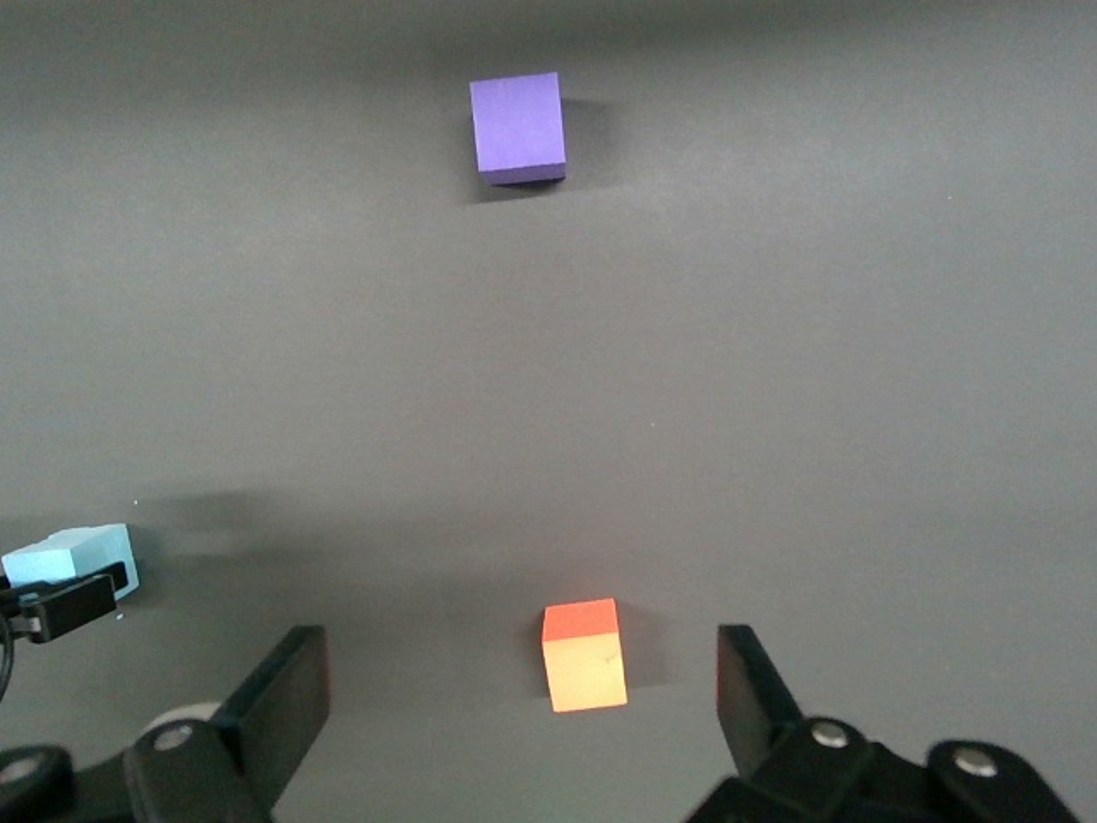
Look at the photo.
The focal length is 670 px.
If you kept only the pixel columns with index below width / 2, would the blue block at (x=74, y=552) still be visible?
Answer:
yes
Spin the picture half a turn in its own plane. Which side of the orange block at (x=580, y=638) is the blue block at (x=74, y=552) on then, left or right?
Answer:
right
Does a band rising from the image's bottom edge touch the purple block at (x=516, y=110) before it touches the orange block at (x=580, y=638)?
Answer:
no
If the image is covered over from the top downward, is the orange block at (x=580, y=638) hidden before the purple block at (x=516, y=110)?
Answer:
no
